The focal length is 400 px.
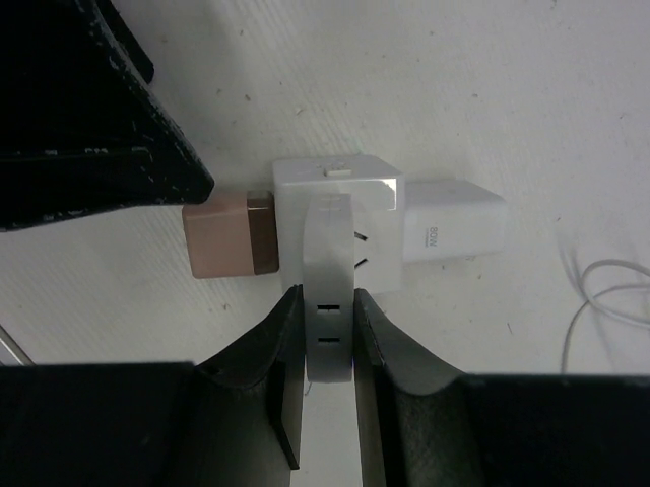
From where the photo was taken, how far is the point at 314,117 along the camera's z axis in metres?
0.227

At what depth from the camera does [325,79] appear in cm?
22.4

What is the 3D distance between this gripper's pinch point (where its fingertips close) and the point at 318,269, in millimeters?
28

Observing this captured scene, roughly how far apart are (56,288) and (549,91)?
318mm

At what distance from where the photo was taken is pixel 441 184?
0.235m

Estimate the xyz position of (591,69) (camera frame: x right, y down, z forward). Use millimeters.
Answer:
(161, -113, 246)

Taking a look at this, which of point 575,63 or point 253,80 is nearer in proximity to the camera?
point 253,80

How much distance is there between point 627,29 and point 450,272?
18.4 cm

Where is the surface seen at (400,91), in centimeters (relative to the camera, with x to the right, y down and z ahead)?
(3.9, -9.2, 23.2)

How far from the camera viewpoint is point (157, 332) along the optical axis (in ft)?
0.796

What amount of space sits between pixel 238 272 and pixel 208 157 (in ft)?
0.226

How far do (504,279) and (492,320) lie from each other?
3.0 cm

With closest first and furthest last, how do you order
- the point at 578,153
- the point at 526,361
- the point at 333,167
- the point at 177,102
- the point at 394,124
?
the point at 333,167
the point at 177,102
the point at 394,124
the point at 578,153
the point at 526,361

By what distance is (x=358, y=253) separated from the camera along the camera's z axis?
0.604 feet

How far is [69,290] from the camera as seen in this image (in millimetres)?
229

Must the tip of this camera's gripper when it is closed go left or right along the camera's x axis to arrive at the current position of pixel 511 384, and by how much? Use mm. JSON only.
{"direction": "right", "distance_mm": 16}

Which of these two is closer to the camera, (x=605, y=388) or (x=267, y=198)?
(x=605, y=388)

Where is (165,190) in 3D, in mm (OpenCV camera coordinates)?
(-61, -22, 144)

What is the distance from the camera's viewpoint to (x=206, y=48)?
21.0cm

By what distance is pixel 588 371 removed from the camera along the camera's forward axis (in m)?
0.302

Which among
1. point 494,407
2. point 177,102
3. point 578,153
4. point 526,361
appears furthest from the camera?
point 526,361

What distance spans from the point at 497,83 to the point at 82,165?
0.737ft

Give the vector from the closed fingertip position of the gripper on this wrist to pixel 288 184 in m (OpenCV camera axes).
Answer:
(-0.017, -0.046, 0.019)

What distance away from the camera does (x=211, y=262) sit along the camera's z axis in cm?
20.3

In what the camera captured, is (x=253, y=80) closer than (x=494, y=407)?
No

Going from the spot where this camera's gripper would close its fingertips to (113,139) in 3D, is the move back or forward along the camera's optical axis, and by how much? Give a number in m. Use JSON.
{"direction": "back", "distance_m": 0.031}

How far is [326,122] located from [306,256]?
129 mm
